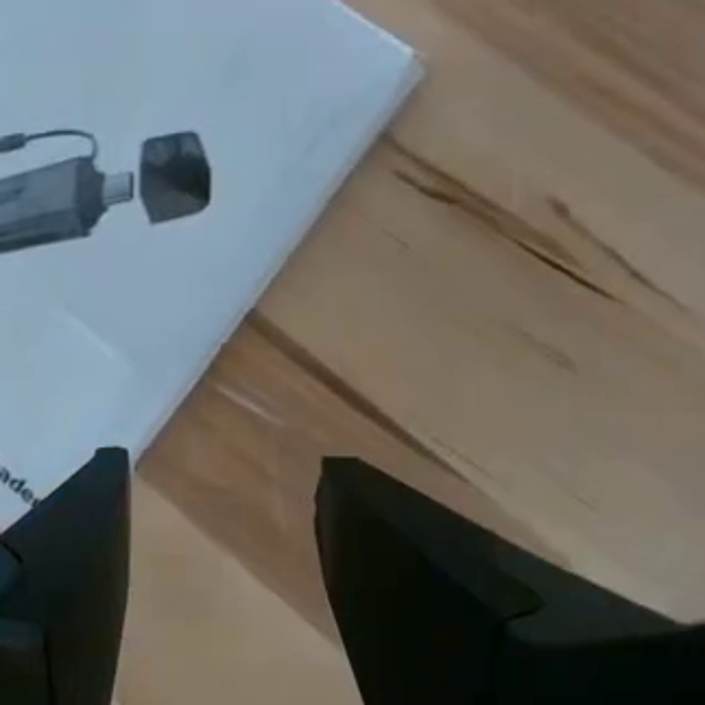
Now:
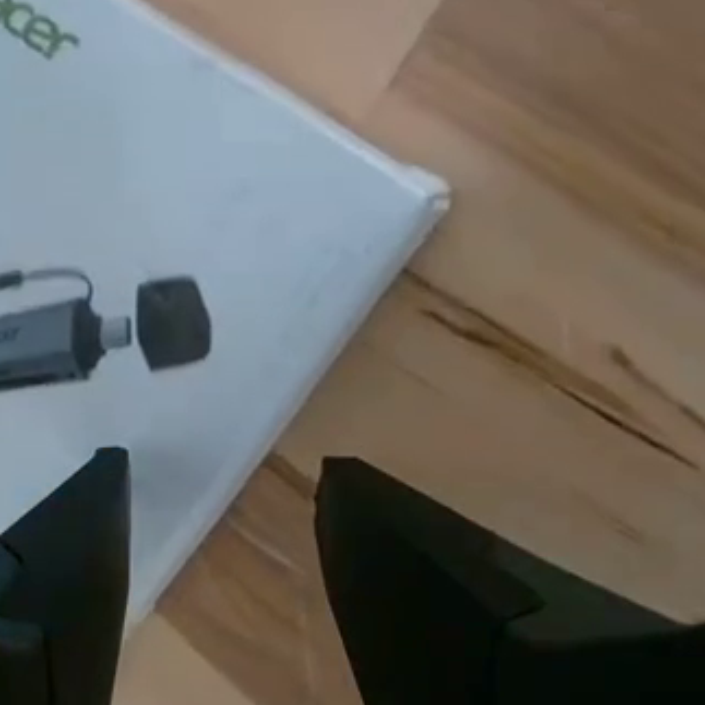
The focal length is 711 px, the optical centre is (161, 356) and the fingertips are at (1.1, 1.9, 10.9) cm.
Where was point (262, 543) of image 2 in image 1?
[239, 397]
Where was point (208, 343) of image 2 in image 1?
[208, 195]
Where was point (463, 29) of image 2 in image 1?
out of view
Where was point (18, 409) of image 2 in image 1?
[13, 270]
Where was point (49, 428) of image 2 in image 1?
[42, 294]
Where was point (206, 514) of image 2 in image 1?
[187, 375]
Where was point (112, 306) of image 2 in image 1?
[115, 163]
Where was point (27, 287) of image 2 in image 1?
[29, 148]
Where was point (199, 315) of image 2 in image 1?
[201, 168]
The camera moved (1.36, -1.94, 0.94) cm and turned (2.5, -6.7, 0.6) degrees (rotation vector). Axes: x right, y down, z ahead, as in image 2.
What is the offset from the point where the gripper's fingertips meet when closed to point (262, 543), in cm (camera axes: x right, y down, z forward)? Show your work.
In image 1: (239, 397)
Lens distortion: small
Without the rotation = (239, 397) rotated by (-2.5, 6.7, -0.6) degrees = (326, 428)
Disparity in y = 428 - 543 = -115 px
Pixels from centre = 428 - 356 = 72 px
Depth = (focal length * move down - pixels from centre * move ahead) / disparity = (711 * (-1.94) - 72 * 0.94) / (-115) = (-1379.34 - 67.68) / (-115) = -1447.02 / (-115) = 12.6 cm
Right of the camera = (x - centre x) * depth / focal length = (262 - 161) * 12.6 / 711 = 1.8 cm
Down from the camera = (y - centre y) * depth / focal length = (543 - 356) * 12.6 / 711 = 3.3 cm
From the fingertips = (right, down, depth) - fingertips = (1.8, 3.3, 12.6) - (1.1, 1.9, 10.9) = (0.7, 1.4, 1.7) cm
Between the fingers? no
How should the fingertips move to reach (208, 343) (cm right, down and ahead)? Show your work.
In image 1: (208, 195)
Lens distortion: small
Without the rotation = (208, 195) rotated by (-2.5, 6.7, -0.6) degrees = (290, 224)
Disparity in y = 224 - 343 = -119 px
Pixels from centre = 224 - 356 = -132 px
Depth = (focal length * move down - pixels from centre * move ahead) / disparity = (711 * (-1.94) - (-132) * 0.94) / (-119) = (-1379.34 - (-124.08)) / (-119) = -1255.26 / (-119) = 10.5 cm
Right of the camera = (x - centre x) * depth / focal length = (208 - 161) * 10.5 / 711 = 0.7 cm
Down from the camera = (y - centre y) * depth / focal length = (343 - 356) * 10.5 / 711 = -0.2 cm
From the fingertips = (right, down, depth) - fingertips = (0.7, -0.2, 10.5) - (1.1, 1.9, 10.9) = (-0.4, -2.1, -0.4) cm
Between the fingers? no
